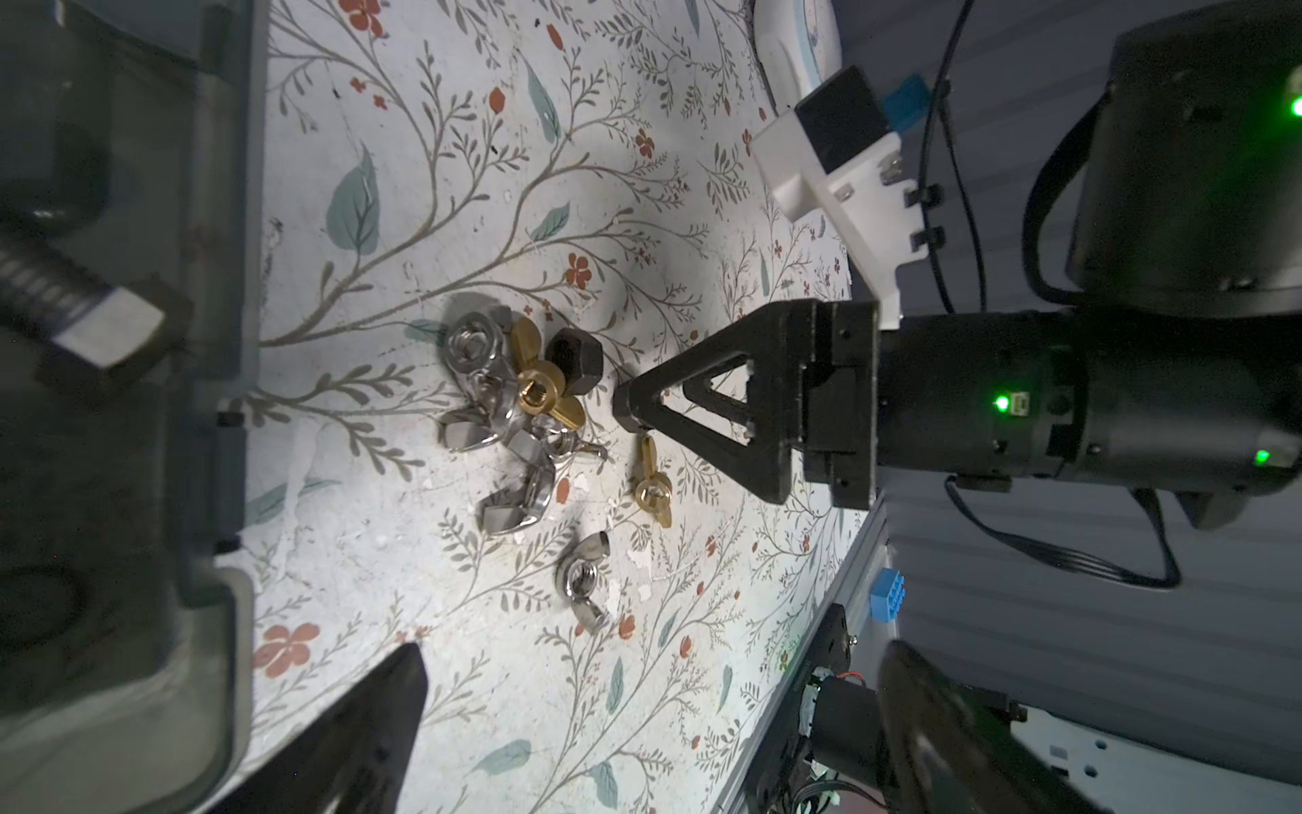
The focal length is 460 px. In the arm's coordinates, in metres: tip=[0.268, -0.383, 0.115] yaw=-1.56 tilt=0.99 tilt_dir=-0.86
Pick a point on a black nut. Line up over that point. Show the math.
Black nut: pixel (576, 354)
Spot straight below the gripper: (426, 586)
Gap right in the picture ≈ 0.045 m
Gap up in the picture ≈ 0.080 m
Picture right, in the arm's axes = (cos(yaw), sin(yaw)) = (cos(-1.56), sin(-1.56)) = (0.011, -1.000)
Picture up, in the arm's axes = (-sin(yaw), cos(yaw)) = (1.000, 0.011)
Move = gap right × picture right + gap up × picture up = 0.045 × (0.011, -1.000) + 0.080 × (1.000, 0.011) = (0.080, -0.044) m
New position = tip + move = (0.268, -0.383) + (0.080, -0.044) = (0.348, -0.427) m
Length of the move = √(0.080² + (-0.044)²) = 0.091 m
Already lined up (within 0.02 m)? 0.091 ≥ 0.02, so no
